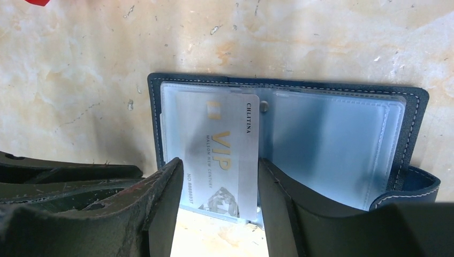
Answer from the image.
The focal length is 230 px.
(1) Give the along-axis distance from the fingertip plane to the greyish-white VIP card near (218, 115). [inches] Reply in plain English.
Solution: 0.7 inches more.
(2) Measure the sideways offset of the wallet from the jaws. [inches] Reply in plain English.
Solution: That's 2.6 inches to the right.
(3) Is the gripper's aim off the greyish-white VIP card by no more than 0.4 inches? Write 1 for yes and 0 for no.
Solution: 0
